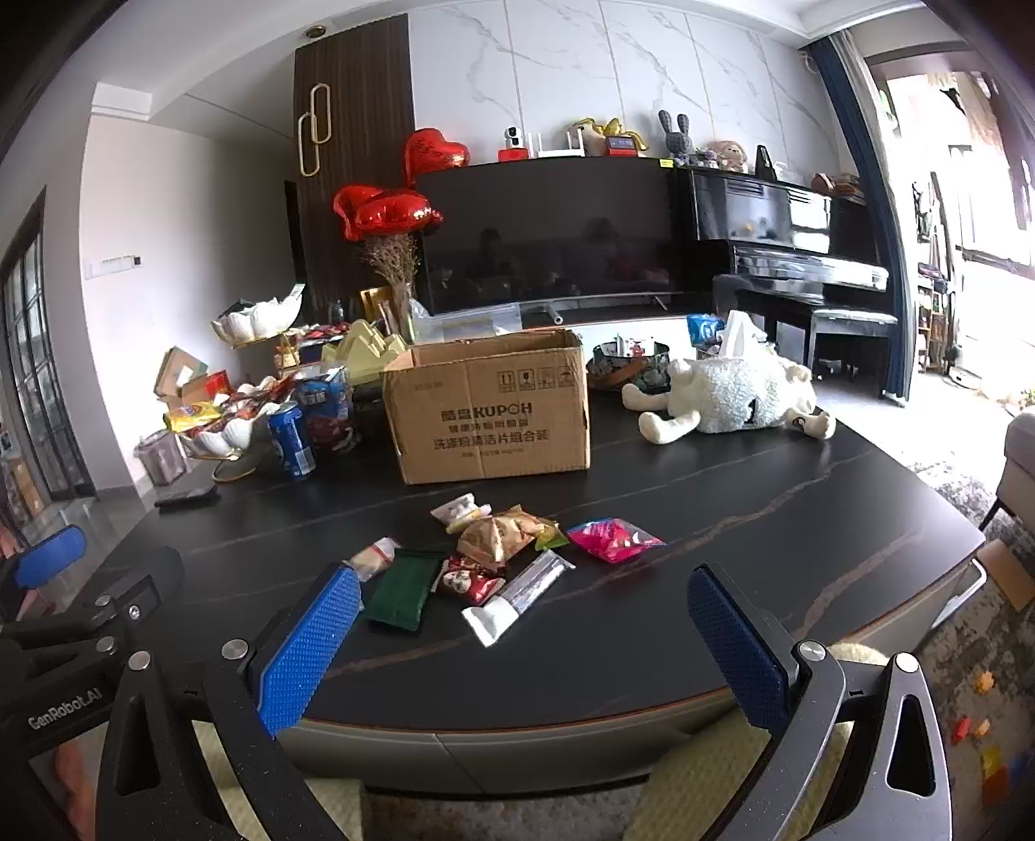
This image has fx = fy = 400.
The plush sheep lies at roughly 50 cm from the camera.
Between the blue drink can and the cardboard box at <501, 404>, the lens is nearest to the cardboard box.
Width-wise, the cardboard box at <501, 404> comes in at 23 cm.
The cardboard box at <501, 404> lies at a distance from the plush sheep at <760, 389> of about 37 cm.
